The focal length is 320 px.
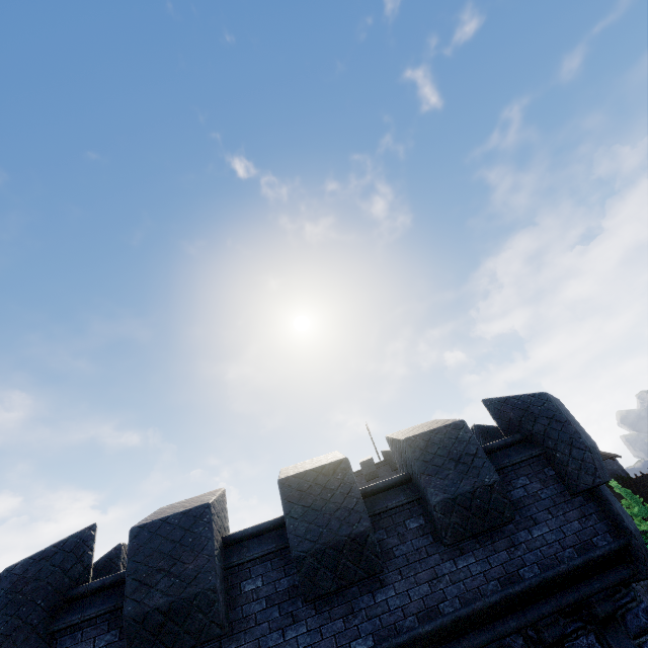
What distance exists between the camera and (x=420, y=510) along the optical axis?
5984 millimetres

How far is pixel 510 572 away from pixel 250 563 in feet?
14.3

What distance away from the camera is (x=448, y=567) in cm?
546

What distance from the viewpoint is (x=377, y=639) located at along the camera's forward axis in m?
4.94

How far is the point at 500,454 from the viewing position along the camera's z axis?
6.62m

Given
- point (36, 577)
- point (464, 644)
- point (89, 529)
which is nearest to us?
point (464, 644)

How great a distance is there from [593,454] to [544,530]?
5.80ft

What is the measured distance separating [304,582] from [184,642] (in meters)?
1.86

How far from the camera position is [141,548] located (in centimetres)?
529

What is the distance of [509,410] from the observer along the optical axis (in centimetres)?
716

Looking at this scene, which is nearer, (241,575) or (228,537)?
(241,575)

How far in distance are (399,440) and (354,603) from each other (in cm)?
272

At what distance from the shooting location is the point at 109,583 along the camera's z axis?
544cm

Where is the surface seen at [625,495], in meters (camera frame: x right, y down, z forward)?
(28.06, 15.99, 30.19)

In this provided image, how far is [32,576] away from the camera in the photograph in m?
5.27

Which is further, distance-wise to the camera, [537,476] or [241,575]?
[537,476]

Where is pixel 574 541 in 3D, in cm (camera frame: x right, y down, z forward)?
(437, 379, 565)

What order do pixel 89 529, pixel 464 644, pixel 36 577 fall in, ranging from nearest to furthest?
pixel 464 644, pixel 36 577, pixel 89 529

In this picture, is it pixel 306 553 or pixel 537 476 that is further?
pixel 537 476

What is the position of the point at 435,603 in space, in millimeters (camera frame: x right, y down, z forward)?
(1787, 4472, 5176)

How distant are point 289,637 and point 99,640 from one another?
2.92 meters

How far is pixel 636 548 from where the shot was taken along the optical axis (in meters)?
5.51

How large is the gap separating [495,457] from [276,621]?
4.88 metres
